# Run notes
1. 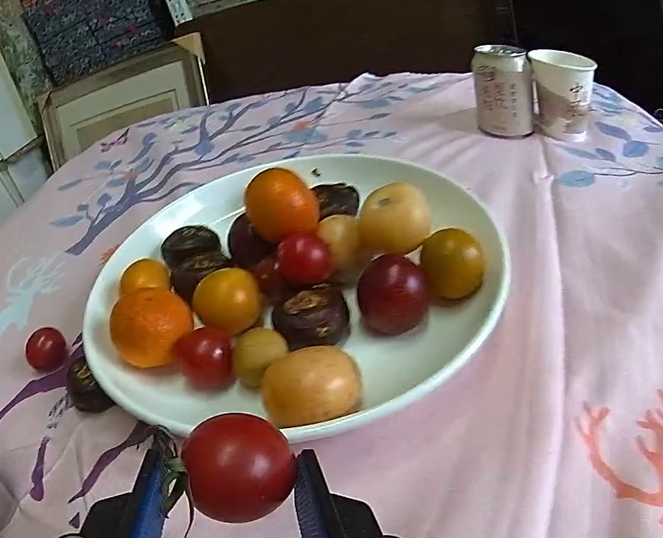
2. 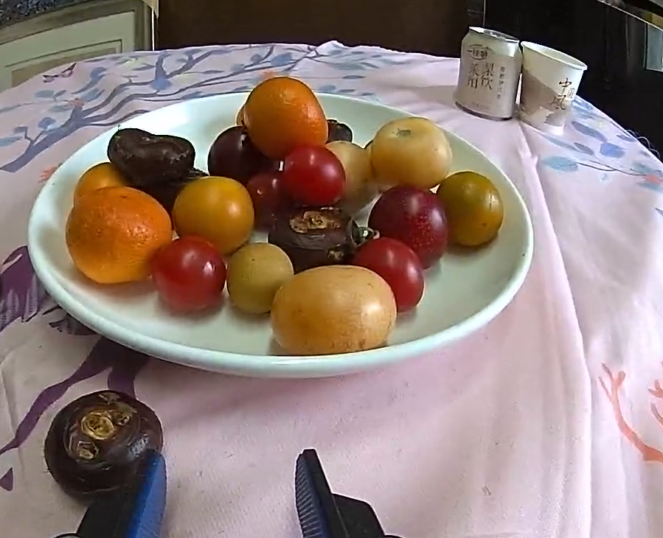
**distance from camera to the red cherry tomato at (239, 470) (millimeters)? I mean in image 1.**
~100 mm

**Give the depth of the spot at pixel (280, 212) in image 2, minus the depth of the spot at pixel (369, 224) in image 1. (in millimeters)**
-39 mm

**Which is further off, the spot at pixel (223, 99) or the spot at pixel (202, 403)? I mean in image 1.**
the spot at pixel (223, 99)

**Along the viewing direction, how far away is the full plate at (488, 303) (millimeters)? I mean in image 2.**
~165 mm

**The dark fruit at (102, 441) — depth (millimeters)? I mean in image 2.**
~116 mm

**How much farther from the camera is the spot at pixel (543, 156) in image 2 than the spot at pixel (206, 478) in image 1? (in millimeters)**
271 mm

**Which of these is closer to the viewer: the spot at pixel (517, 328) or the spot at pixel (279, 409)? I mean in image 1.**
the spot at pixel (279, 409)

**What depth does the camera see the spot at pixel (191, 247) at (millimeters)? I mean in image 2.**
~175 mm

